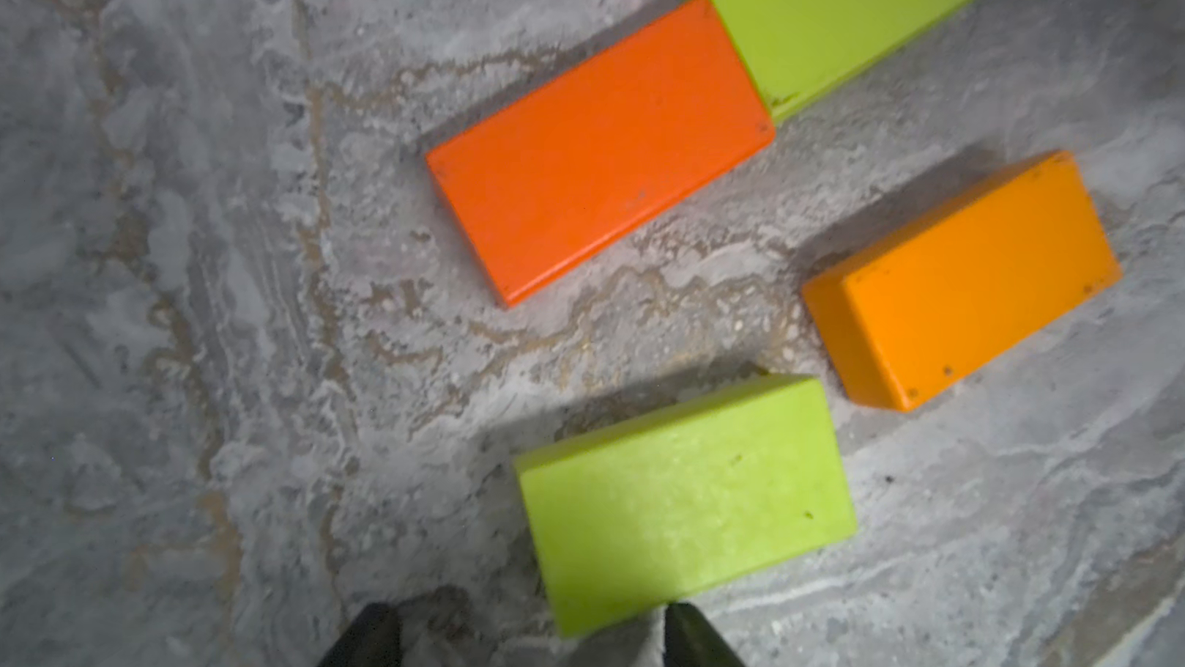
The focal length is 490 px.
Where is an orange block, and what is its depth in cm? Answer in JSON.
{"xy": [922, 307], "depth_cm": 9.3}
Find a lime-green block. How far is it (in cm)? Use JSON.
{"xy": [688, 496], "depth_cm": 8.6}
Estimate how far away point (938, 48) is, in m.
0.105
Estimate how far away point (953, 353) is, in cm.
9.4
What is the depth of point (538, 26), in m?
0.097
